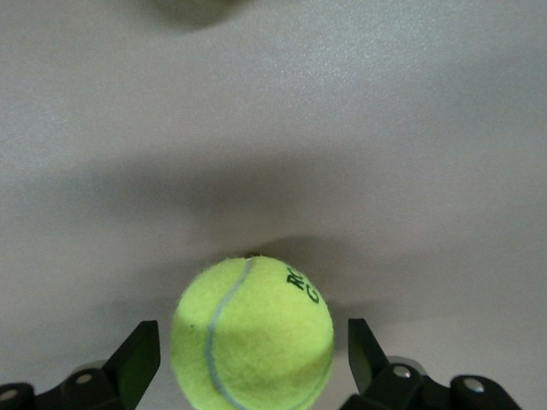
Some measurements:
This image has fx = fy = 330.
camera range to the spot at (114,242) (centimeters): 16.1
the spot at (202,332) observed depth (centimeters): 11.8
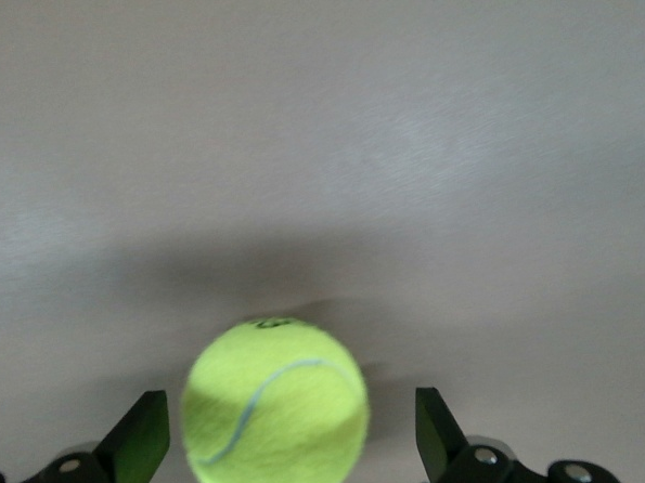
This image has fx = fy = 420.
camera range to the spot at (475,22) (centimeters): 17.5
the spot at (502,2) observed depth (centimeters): 17.4
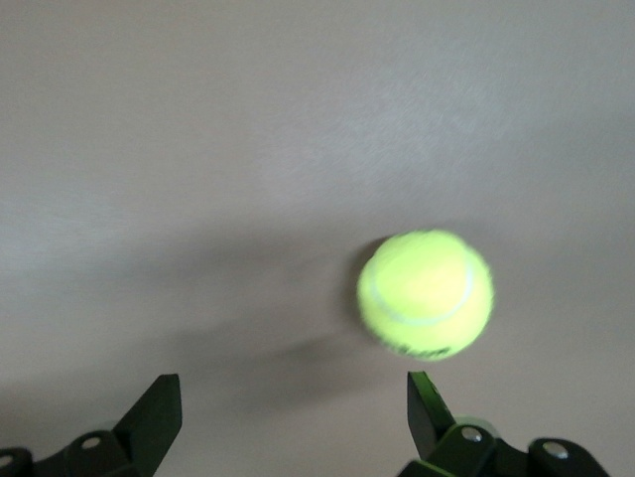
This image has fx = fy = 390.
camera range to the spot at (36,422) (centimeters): 25.0
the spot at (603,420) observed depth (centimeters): 24.6
